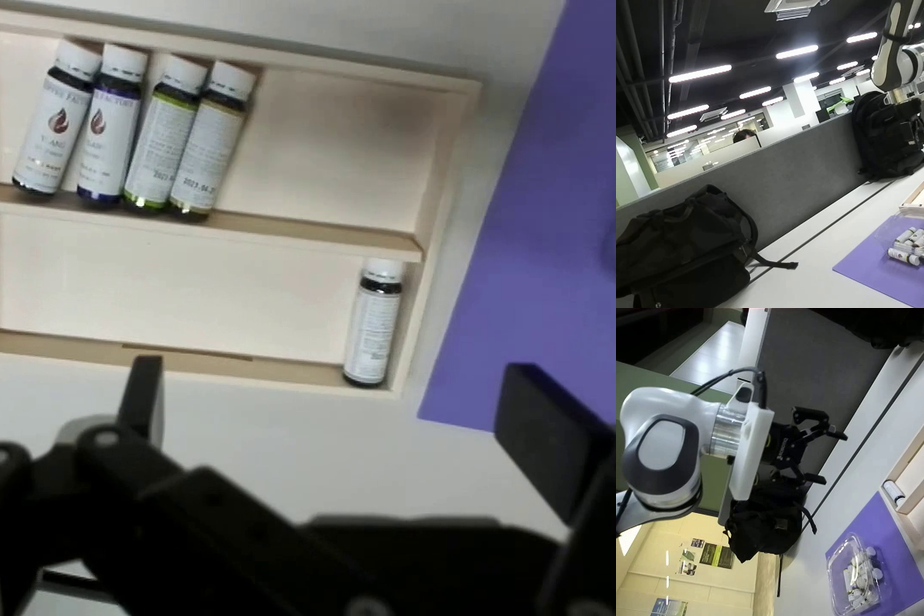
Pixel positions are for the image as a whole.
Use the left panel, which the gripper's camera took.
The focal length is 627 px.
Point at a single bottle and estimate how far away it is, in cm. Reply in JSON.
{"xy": [374, 330], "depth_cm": 36.2}
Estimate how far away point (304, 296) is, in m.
0.376
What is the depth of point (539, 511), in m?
0.440
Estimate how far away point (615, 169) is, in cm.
35.0
